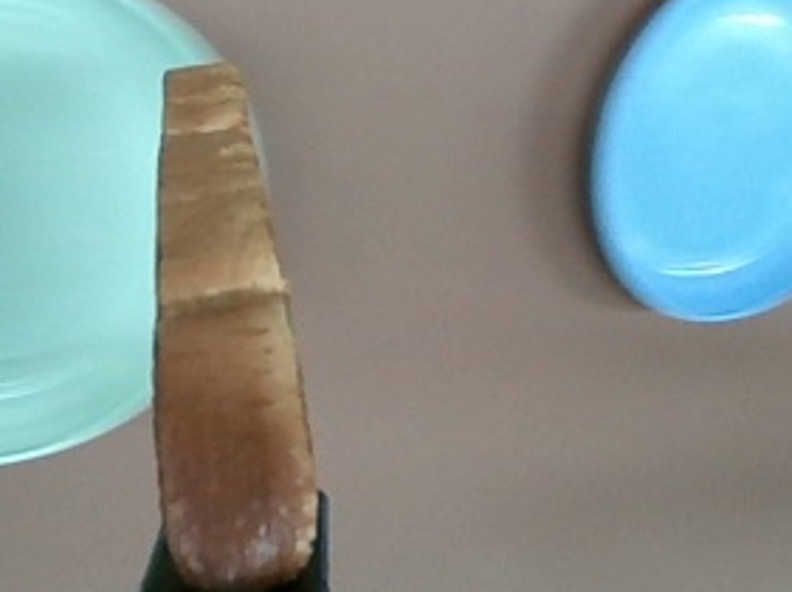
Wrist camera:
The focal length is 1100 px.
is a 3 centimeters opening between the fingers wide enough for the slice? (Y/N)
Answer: Y
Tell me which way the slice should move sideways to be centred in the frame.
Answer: Right
